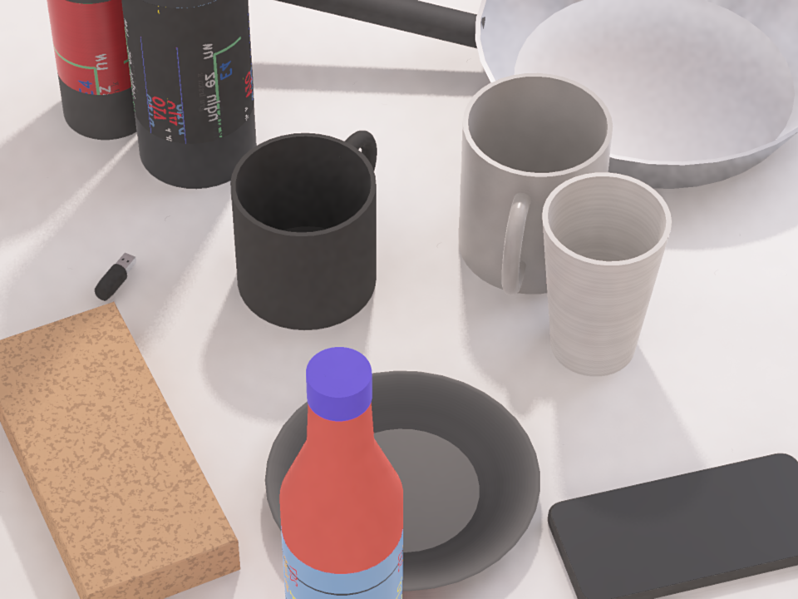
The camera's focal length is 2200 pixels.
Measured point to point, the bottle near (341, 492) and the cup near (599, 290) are 0.26 metres apart.
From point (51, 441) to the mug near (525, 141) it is 0.35 metres.
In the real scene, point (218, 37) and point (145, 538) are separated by 0.31 metres, point to point.
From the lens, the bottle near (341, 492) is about 1.03 metres away.
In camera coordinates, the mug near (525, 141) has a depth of 1.36 metres.
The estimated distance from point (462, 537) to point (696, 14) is 0.47 metres.
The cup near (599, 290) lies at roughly 1.23 metres from the camera.
